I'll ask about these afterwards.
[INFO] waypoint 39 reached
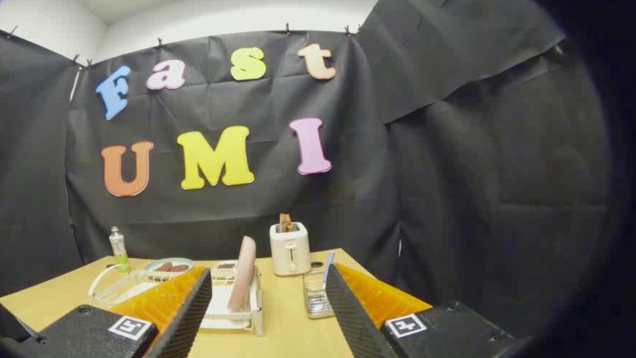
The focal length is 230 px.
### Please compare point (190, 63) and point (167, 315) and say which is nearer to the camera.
point (167, 315)

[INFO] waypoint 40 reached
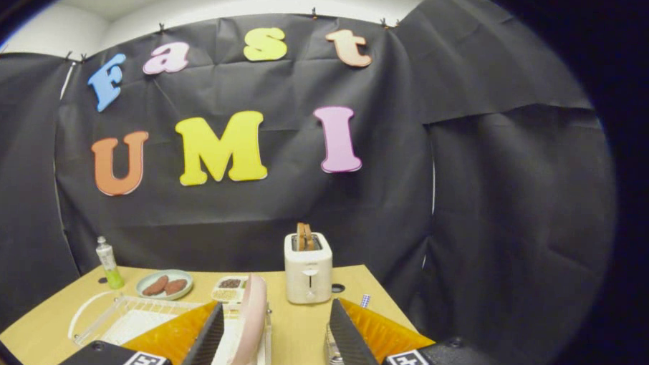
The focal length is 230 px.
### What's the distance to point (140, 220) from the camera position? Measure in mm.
715

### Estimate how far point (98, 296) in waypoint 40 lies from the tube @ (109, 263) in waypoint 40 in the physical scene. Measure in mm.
147

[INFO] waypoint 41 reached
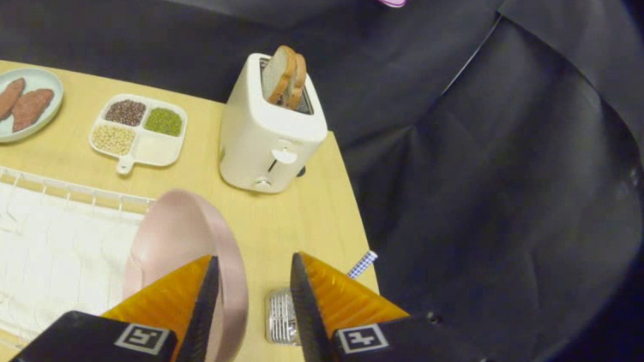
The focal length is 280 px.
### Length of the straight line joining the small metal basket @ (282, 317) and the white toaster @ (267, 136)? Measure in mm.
300

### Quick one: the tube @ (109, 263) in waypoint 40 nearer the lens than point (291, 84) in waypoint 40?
yes

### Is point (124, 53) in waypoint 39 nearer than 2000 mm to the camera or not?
yes

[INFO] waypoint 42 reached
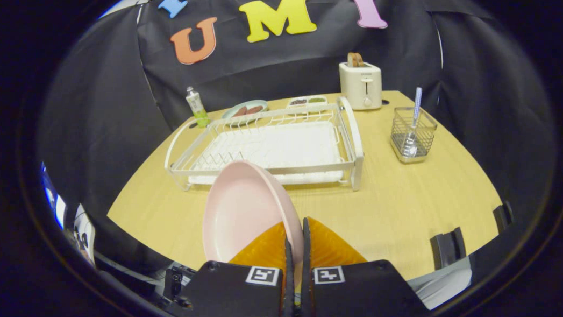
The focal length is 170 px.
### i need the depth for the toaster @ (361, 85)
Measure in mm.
483

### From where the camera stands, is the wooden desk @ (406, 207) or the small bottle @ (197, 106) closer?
wooden desk

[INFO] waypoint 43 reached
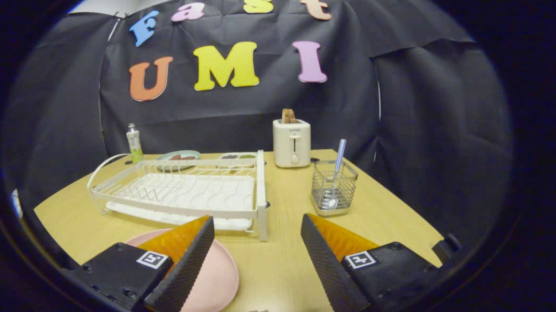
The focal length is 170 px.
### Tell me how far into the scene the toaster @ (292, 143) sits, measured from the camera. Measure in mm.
588

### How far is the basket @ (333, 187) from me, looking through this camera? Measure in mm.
357

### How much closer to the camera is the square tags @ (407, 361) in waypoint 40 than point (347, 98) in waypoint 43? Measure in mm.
826

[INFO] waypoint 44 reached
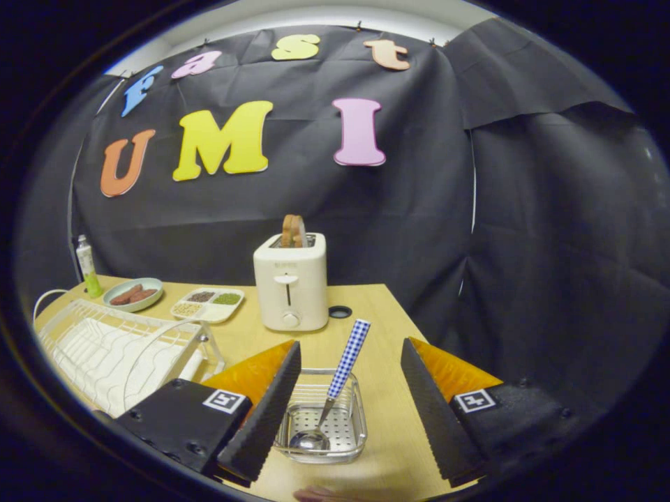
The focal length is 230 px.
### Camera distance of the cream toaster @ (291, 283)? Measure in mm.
370

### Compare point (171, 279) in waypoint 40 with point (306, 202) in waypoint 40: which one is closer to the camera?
point (171, 279) in waypoint 40

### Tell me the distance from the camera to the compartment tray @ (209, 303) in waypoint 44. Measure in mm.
487

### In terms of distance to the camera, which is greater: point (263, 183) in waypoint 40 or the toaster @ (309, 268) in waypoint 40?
point (263, 183) in waypoint 40

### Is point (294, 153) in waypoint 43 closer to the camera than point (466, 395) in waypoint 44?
no

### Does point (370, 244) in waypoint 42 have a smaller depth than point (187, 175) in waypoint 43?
yes

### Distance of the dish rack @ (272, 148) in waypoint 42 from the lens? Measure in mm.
458

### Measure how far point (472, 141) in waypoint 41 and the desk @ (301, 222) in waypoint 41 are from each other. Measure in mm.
584

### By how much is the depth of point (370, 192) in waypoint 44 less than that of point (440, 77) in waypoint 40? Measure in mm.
124

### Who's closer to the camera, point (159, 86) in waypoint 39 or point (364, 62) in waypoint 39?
point (159, 86) in waypoint 39

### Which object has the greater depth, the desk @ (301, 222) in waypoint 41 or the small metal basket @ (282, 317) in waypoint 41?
desk

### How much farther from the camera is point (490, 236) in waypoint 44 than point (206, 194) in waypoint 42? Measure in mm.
233

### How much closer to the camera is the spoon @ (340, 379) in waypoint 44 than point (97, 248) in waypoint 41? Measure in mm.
123

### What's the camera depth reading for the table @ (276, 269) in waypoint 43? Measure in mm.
202

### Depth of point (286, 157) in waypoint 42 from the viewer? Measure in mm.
415

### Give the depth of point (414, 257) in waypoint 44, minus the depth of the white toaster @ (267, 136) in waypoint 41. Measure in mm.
343

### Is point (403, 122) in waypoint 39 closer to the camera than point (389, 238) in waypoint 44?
no

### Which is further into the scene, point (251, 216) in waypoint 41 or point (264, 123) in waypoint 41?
point (251, 216) in waypoint 41

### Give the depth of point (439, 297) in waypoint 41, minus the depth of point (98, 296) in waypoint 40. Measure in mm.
380

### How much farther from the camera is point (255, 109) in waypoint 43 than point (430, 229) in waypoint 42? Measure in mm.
671

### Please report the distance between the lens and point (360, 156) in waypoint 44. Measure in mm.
644

